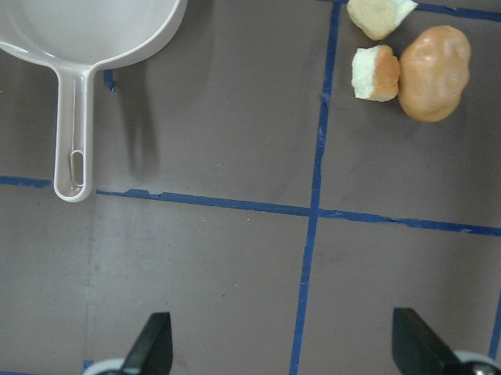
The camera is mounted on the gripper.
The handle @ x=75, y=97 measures 1.2 in across.
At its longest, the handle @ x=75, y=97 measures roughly 4.9 in.
